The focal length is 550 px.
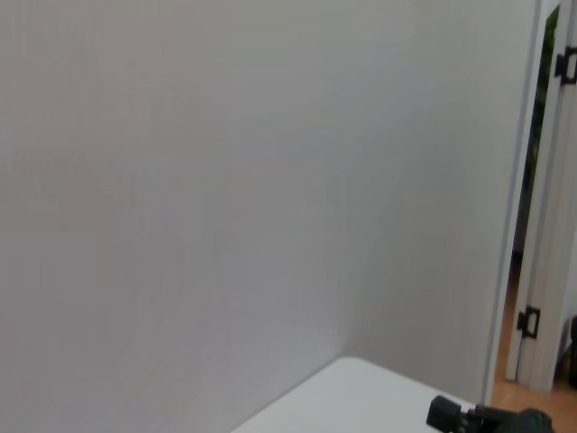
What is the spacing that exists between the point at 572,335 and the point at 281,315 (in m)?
1.904

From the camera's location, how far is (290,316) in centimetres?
66.2

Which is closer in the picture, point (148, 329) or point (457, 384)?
point (148, 329)

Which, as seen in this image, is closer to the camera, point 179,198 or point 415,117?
point 179,198

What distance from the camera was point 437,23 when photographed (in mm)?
820

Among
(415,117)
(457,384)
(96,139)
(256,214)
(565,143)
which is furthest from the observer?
(565,143)

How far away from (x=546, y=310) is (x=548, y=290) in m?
0.077

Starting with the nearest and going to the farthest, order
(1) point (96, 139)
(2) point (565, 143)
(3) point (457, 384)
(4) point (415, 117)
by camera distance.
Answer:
(1) point (96, 139), (4) point (415, 117), (3) point (457, 384), (2) point (565, 143)

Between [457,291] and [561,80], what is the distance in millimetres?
1164

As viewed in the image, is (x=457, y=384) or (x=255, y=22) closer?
(x=255, y=22)

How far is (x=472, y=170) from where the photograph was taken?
3.396 feet

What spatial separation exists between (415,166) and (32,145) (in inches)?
23.71

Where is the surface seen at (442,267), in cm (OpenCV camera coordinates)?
(28.9, 8.8, 100.1)

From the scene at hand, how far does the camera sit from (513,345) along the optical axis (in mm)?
2135

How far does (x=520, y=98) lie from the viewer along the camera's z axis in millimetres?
1163

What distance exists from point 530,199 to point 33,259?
1.925 m

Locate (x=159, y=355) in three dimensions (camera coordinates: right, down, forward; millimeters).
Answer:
(-114, 126, 507)

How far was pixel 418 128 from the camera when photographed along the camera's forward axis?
836mm

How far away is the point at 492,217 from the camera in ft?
3.830

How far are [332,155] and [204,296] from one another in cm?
24.4

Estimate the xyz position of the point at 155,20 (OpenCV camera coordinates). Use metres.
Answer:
(-0.102, -0.159, 0.442)

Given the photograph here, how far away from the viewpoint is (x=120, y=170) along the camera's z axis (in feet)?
1.443

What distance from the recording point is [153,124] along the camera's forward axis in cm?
45.7
